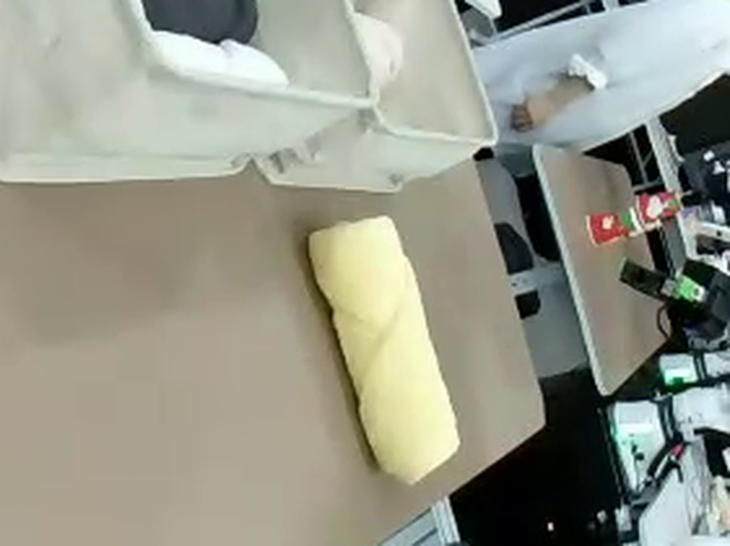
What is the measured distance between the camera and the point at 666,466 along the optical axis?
7.523 feet

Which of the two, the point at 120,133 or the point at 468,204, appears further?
the point at 468,204

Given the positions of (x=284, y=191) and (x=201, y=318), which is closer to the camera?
(x=201, y=318)

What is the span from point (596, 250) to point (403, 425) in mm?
1651

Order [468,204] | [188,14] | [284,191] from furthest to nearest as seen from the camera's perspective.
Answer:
[468,204]
[284,191]
[188,14]

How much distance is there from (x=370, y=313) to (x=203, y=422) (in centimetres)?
20.1

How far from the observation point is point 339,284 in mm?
771

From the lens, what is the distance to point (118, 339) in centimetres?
56.4

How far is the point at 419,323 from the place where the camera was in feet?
2.60

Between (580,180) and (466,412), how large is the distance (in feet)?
4.91

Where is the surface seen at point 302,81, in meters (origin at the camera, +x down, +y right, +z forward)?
(-0.147, -0.046, 0.711)

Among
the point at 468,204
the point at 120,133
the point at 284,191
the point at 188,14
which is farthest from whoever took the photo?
the point at 468,204

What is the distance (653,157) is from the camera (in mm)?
4282

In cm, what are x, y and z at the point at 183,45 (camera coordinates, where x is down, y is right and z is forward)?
(-14.5, -11.3, 57.8)

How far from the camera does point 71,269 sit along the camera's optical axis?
0.55 metres

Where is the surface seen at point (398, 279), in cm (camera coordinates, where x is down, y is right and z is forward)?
(0.5, 2.8, 78.1)

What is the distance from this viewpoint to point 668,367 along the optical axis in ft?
8.81

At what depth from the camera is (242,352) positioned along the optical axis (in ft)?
2.22

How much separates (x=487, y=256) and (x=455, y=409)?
0.957 feet

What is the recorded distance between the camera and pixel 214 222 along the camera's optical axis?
0.69 m

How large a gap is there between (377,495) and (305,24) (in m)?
0.39

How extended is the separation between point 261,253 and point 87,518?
0.29 meters
